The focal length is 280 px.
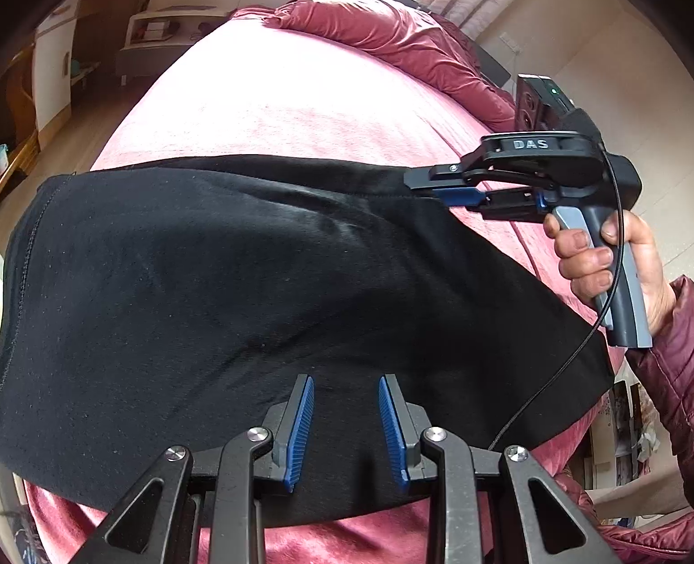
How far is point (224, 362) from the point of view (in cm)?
12.7

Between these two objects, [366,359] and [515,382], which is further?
[515,382]

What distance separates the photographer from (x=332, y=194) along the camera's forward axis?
211 mm

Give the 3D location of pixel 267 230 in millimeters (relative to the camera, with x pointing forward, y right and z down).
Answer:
(164, -49, -32)

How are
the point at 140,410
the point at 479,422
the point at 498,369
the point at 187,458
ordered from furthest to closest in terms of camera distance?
the point at 498,369
the point at 479,422
the point at 140,410
the point at 187,458

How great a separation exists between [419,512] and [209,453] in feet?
0.490

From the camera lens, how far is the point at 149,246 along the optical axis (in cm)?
13.2

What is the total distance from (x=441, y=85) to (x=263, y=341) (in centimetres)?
118.5

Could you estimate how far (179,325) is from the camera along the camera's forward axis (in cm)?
12.5

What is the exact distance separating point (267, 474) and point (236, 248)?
12.5 cm

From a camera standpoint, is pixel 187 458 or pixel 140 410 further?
pixel 140 410

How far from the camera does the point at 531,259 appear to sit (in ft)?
1.282

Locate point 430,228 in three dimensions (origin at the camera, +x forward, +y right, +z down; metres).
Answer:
(0.231, 0.073, -0.047)

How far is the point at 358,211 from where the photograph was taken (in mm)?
211

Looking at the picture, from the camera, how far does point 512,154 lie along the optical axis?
5.31 inches

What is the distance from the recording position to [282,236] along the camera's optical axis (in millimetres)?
167

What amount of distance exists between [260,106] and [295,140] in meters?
0.080

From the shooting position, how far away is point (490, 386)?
0.647 ft

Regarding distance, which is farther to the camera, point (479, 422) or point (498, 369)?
point (498, 369)

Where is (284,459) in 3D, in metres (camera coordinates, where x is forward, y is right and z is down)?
(0.065, -0.018, 0.050)

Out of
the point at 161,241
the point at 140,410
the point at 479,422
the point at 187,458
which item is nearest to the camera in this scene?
the point at 187,458

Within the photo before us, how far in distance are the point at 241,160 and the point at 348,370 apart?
0.173 metres

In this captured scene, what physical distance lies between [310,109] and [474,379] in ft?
1.139
